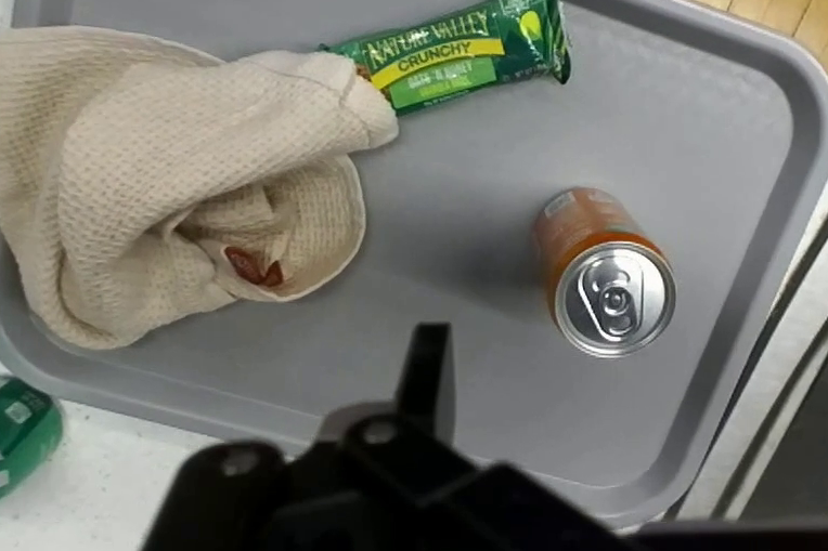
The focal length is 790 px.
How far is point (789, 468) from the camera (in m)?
0.50
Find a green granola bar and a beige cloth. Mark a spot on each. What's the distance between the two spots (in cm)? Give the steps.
Green granola bar: pixel (467, 49), depth ≈ 38.4 cm
Beige cloth: pixel (142, 164), depth ≈ 33.6 cm
Offset in the image plane ≈ 14.8 cm
Depth offset = 38.4 - 33.6 = 4.8 cm
Straight-line distance = √(offset in the image plane² + depth offset²) = √(14.8² + 4.8²) = 15.6 cm
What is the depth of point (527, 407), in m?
0.47
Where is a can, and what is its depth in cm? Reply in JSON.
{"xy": [613, 297], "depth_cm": 34.2}
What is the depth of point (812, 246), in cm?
45.4
